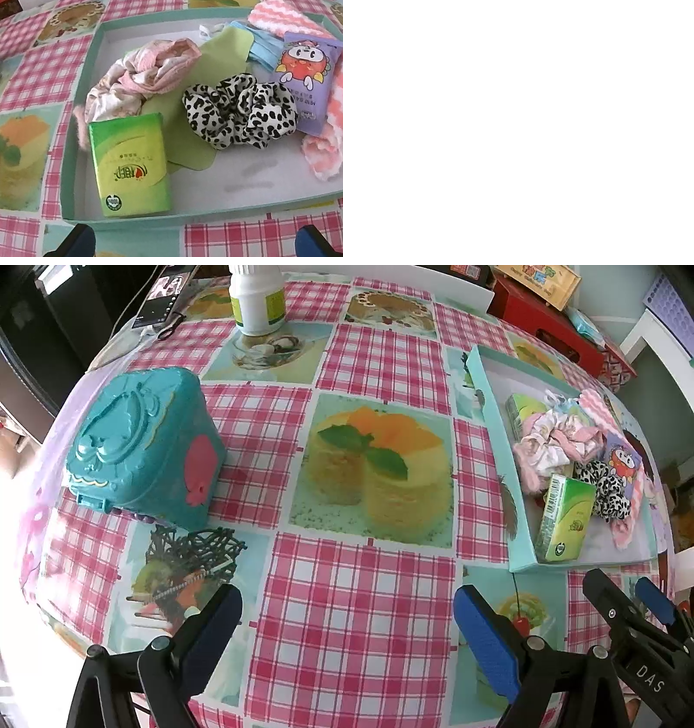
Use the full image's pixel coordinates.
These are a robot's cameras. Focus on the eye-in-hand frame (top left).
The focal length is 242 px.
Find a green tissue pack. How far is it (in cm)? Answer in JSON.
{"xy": [130, 165], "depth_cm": 14.7}
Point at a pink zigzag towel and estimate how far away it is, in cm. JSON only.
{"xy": [334, 114], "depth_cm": 17.0}
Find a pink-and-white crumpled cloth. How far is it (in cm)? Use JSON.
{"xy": [141, 71], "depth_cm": 16.5}
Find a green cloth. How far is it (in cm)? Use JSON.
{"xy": [220, 51], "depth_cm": 22.1}
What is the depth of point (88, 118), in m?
0.171
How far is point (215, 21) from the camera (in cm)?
26.7
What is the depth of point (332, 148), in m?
0.171
